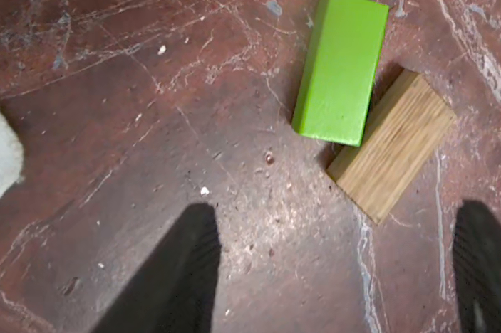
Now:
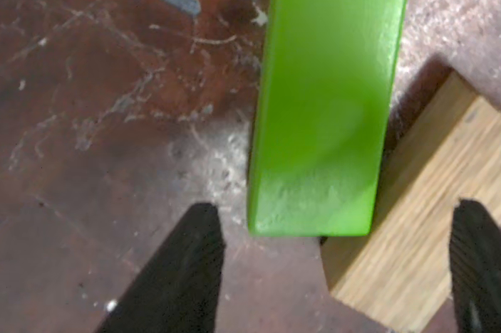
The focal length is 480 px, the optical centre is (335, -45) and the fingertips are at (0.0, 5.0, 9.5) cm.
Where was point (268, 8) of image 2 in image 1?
[315, 18]
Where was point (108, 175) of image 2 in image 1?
[218, 102]
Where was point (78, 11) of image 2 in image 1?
[222, 5]
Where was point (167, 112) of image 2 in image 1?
[255, 69]
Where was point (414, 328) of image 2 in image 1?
[380, 216]
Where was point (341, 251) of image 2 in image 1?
[345, 156]
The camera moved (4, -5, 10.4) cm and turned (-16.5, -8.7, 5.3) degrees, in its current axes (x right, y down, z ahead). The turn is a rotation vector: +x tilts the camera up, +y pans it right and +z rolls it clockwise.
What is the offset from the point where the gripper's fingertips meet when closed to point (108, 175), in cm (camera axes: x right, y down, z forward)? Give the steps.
Match in image 1: (218, 102)
Lens distortion: small
Without the rotation = (218, 102) rotated by (16.5, 8.7, -5.3) degrees = (304, -36)
Disparity in y = -36 - 175 = -211 px
Pixels from centre = -36 - (-45) = 9 px
Depth = (focal length * move down - pixels from centre * move ahead) / disparity = (480 * (-5) - 9 * 10.4) / (-211) = (-2400 - 93.6) / (-211) = -2493.6 / (-211) = 11.8 cm
Right of the camera ≈ -5.6 cm
Down from the camera ≈ 5.1 cm
Offset = (right, down, depth) - fingertips = (-5.6, 5.1, 11.8) - (0.0, 5.0, 9.5) = (-5.6, 0.1, 2.3) cm
If I closed now, would that point be between the fingertips? no
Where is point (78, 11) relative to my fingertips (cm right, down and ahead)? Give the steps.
Match in image 1: (222, 5)
Lens distortion: small
Without the rotation = (222, 5) rotated by (16.5, 8.7, -5.3) degrees = (295, -127)
Disparity in x = 295 - 78 = 217 px
Pixels from centre = 295 - 335 = -40 px
Depth = (focal length * move right - pixels from centre * move ahead) / disparity = (480 * 4 - (-40) * 10.4) / 217 = (1920 - (-416)) / 217 = 2336 / 217 = 10.8 cm
Right of the camera = (x - centre x) * depth / focal length = (78 - 335) * 10.8 / 480 = -5.8 cm
Down from the camera = (y - centre y) * depth / focal length = (11 - (-45)) * 10.8 / 480 = 1.3 cm
Offset = (right, down, depth) - fingertips = (-5.8, 1.3, 10.8) - (0.0, 5.0, 9.5) = (-5.8, -3.7, 1.3) cm
If I closed now, would that point be between the fingertips? no
